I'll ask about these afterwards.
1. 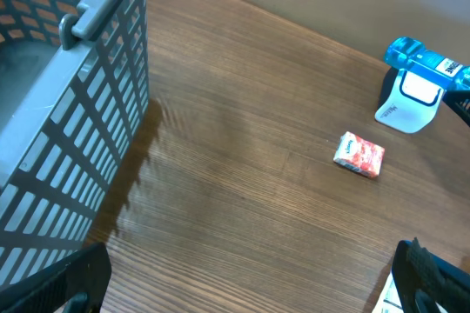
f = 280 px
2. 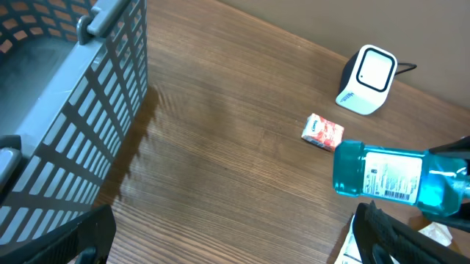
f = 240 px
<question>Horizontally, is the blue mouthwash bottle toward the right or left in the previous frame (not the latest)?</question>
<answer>Right</answer>
